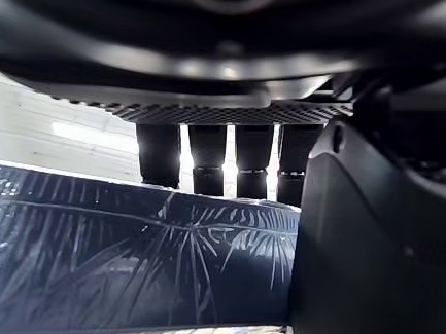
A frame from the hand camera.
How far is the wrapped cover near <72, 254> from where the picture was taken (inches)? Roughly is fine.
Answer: The wrapped cover near <72, 254> sits about 3 in away.
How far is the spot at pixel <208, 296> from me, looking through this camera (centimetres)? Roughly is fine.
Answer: Roughly 8 cm.
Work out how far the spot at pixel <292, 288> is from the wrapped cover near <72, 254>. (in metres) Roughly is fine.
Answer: About 0.06 m.
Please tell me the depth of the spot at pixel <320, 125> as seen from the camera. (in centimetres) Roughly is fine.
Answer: It's 10 cm away.
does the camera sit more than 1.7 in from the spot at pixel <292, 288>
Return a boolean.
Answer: true
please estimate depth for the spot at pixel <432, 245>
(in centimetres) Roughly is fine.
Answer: Its depth is about 4 cm.
